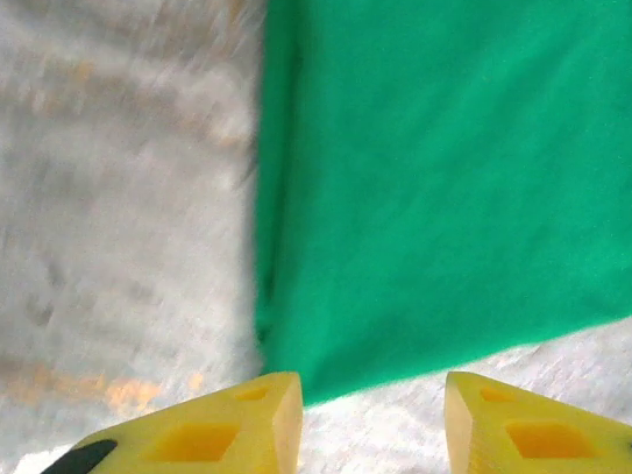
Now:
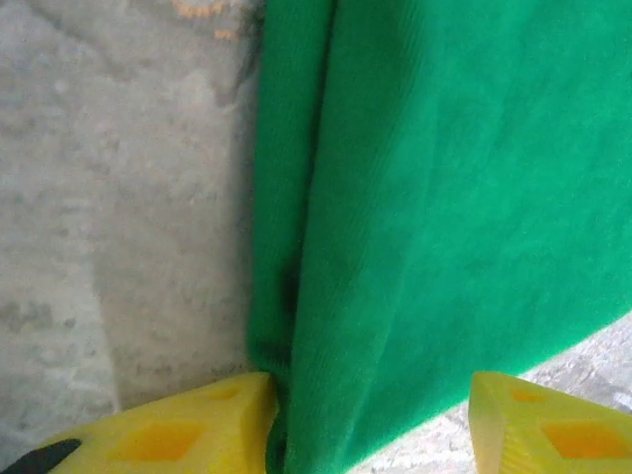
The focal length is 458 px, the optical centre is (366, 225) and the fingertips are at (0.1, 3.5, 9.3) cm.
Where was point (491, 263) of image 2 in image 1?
[418, 282]
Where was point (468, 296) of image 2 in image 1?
[402, 303]
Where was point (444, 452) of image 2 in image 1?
[412, 443]
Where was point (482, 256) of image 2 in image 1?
[407, 277]
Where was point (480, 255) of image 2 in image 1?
[405, 276]
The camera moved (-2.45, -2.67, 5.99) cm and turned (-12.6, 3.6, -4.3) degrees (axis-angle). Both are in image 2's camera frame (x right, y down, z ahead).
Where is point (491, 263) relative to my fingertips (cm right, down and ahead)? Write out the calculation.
Match in image 1: (418, 282)
Lens distortion: small
With the camera's turn undone = (418, 282) rotated by (12.6, -3.6, 4.3) degrees = (388, 184)
Shift in x = 388 - 491 = -103 px
Pixels from centre = 388 - 366 = 22 px
Depth = (focal length × move right - pixels from centre × move ahead) / shift = (458 × (-2.45) - 22 × 5.99) / (-103) = (-1122.1 - 131.78) / (-103) = -1253.88 / (-103) = 12.2 cm
Right of the camera = (x - centre x) × depth / focal length = (491 - 366) × 12.2 / 458 = 3.3 cm
Down from the camera = (y - centre y) × depth / focal length = (263 - 225) × 12.2 / 458 = 1.0 cm
From the fingertips = (right, down, depth) - fingertips = (3.3, 1.0, 12.2) - (0.1, 3.5, 9.3) = (3.2, -2.5, 2.9) cm
If I closed now, would that point be between the fingertips? no
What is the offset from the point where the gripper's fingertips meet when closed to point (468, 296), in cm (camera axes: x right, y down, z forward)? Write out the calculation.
Match in image 1: (402, 303)
Lens distortion: small
With the camera's turn undone = (402, 303) rotated by (12.6, -3.6, 4.3) degrees = (371, 203)
Shift in x = 371 - 468 = -97 px
Pixels from centre = 371 - 366 = 5 px
Depth = (focal length × move right - pixels from centre × move ahead) / shift = (458 × (-2.45) - 5 × 5.99) / (-97) = (-1122.1 - 29.95) / (-97) = -1152.05 / (-97) = 11.9 cm
Right of the camera = (x - centre x) × depth / focal length = (468 - 366) × 11.9 / 458 = 2.7 cm
Down from the camera = (y - centre y) × depth / focal length = (296 - 225) × 11.9 / 458 = 1.8 cm
From the fingertips = (right, down, depth) - fingertips = (2.7, 1.8, 11.9) - (0.1, 3.5, 9.3) = (2.6, -1.7, 2.6) cm
If I closed now, would that point be between the fingertips? no
